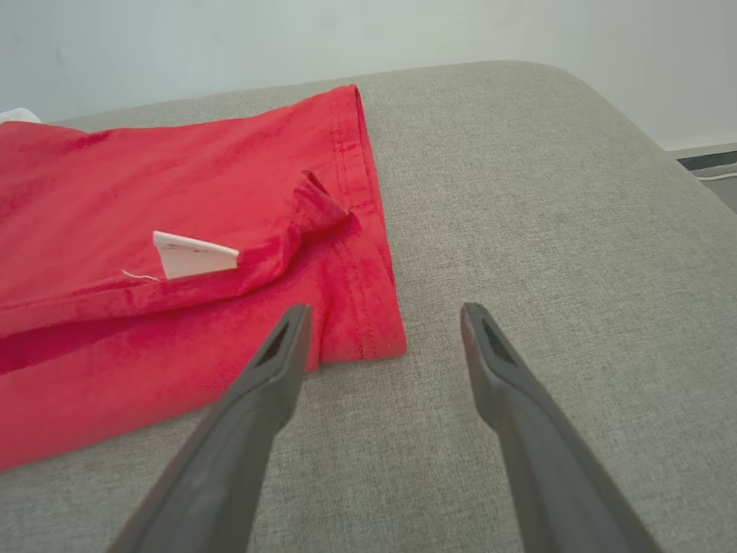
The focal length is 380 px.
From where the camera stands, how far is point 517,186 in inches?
8.68

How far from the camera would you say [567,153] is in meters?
0.244

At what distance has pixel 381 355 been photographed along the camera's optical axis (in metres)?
0.149

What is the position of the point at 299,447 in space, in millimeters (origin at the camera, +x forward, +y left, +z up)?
(141, 25, -63)

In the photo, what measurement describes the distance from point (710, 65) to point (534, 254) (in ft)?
2.248

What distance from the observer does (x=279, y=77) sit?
1.574ft

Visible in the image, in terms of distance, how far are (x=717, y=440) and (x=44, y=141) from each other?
38.7 centimetres

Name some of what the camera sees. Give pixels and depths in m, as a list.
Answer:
- white tag (192, 256): 0.143 m

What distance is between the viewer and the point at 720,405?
14.1 cm

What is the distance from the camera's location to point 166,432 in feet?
0.479

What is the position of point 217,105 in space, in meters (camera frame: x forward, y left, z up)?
(0.313, 0.122, 0.139)

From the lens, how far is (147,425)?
14.6 centimetres

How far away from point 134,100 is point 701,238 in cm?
58.4

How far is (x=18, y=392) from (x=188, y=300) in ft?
0.236

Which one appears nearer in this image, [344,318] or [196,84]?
[344,318]

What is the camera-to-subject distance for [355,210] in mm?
200

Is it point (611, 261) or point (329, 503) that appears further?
point (611, 261)

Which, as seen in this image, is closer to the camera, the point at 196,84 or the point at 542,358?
the point at 542,358
